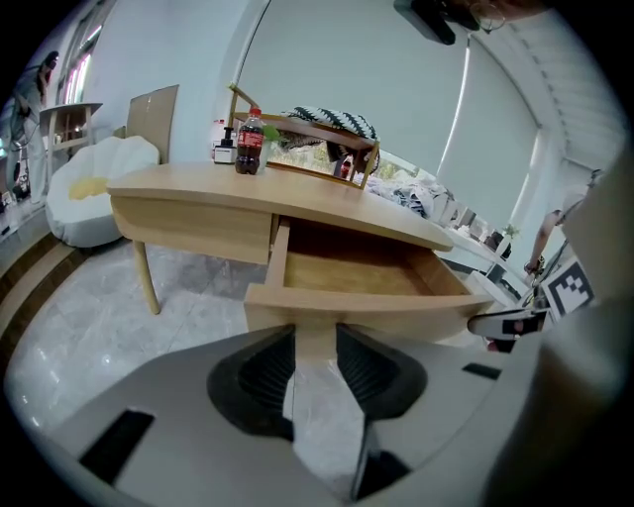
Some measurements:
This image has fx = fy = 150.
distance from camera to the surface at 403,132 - 0.864 m
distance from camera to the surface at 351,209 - 0.250 m
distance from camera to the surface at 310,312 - 0.100 m
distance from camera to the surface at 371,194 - 0.608 m
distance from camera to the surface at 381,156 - 1.160 m
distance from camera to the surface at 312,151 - 1.100 m
